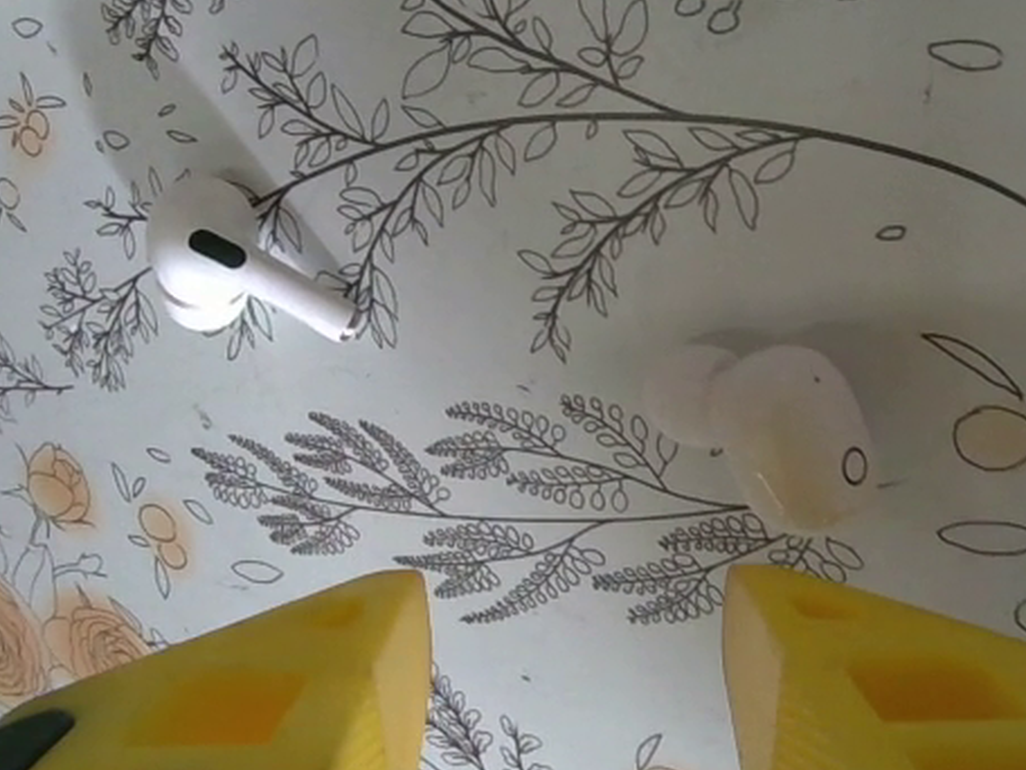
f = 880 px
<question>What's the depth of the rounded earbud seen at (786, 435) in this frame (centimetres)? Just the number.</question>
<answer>10</answer>
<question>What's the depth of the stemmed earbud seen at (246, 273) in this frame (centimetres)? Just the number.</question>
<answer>12</answer>
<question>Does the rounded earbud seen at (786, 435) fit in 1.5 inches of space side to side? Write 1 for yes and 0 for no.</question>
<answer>1</answer>
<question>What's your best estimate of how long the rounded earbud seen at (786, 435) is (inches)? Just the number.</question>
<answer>1</answer>
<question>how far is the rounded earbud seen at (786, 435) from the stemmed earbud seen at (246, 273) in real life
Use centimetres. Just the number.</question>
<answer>7</answer>
